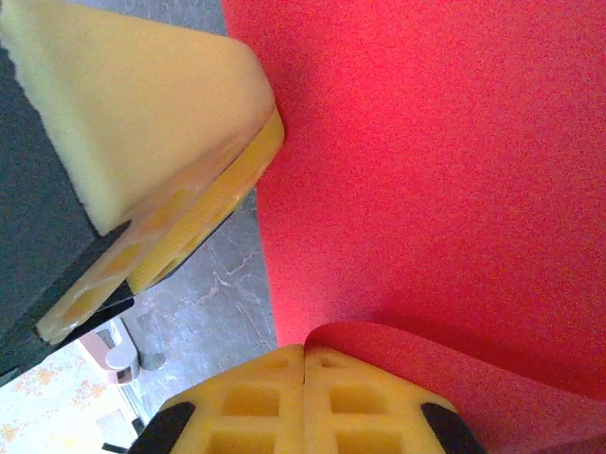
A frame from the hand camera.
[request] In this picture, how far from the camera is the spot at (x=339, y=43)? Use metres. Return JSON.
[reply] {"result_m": 0.073}
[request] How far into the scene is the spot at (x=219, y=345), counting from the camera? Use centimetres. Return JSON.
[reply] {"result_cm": 16.9}
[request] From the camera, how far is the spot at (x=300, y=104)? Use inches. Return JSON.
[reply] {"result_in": 3.4}
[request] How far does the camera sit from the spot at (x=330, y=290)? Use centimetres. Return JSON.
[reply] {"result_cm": 9.4}
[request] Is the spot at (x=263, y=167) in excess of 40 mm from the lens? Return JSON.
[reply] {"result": true}
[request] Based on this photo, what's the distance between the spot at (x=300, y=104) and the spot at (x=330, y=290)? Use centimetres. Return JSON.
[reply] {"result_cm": 4.6}
